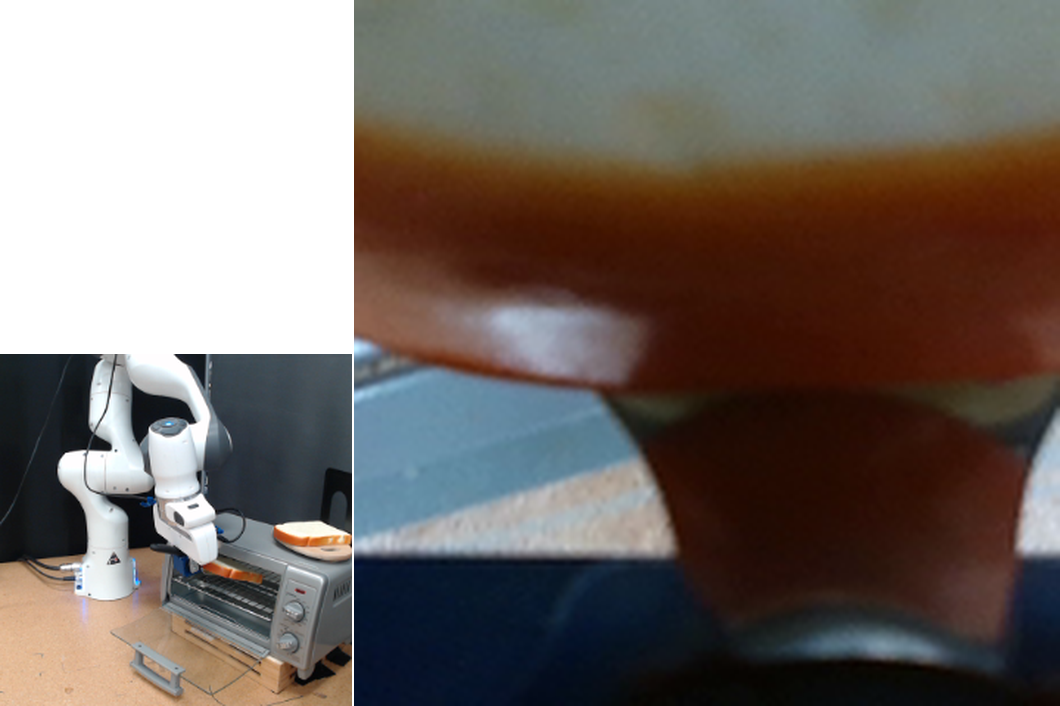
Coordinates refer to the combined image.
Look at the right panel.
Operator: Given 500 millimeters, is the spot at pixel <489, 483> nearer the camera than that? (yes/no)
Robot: yes
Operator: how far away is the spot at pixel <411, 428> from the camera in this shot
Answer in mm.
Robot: 199 millimeters
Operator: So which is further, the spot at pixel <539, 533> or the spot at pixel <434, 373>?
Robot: the spot at pixel <539, 533>
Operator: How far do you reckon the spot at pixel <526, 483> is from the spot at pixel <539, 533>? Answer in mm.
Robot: 65 millimeters
